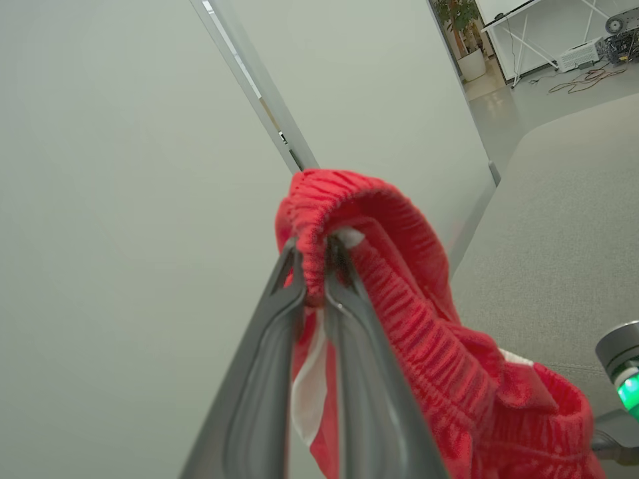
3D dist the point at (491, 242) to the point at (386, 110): 49.0 centimeters.
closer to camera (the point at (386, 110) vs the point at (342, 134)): The point at (342, 134).
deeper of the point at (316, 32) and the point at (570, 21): The point at (570, 21).
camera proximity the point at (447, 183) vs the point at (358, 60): The point at (358, 60).
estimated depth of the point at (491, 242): 71.9 centimeters.
